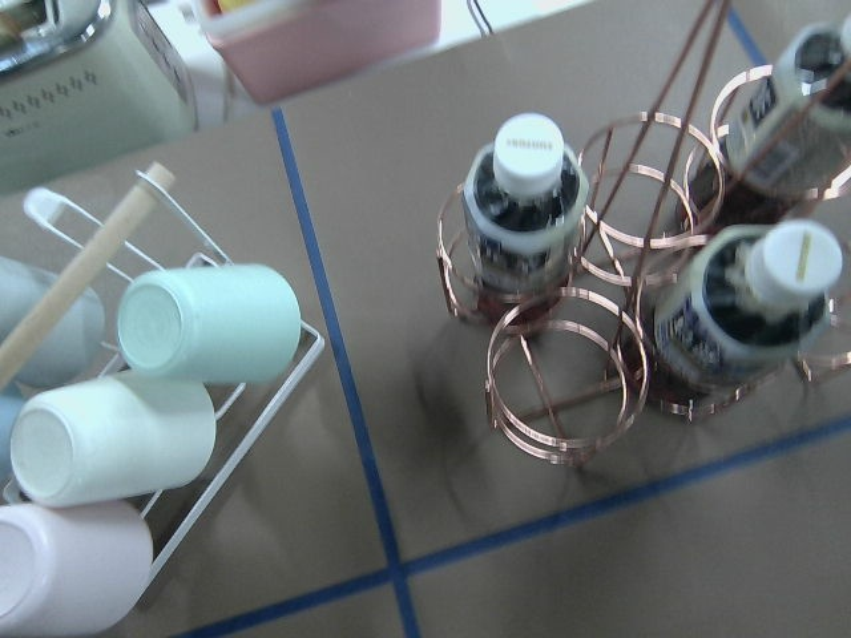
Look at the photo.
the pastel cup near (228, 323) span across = 6 cm.
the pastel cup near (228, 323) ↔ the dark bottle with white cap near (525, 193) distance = 17 cm.
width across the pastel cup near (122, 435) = 7 cm.
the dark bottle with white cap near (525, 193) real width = 6 cm.
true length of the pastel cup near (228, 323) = 10 cm.
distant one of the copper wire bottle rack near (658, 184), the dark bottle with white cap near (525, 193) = The copper wire bottle rack.
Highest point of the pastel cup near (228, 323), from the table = 17 cm.
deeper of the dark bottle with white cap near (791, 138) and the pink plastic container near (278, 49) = The pink plastic container.
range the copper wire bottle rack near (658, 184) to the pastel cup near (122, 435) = 42 cm.
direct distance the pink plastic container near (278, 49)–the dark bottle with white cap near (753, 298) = 52 cm.
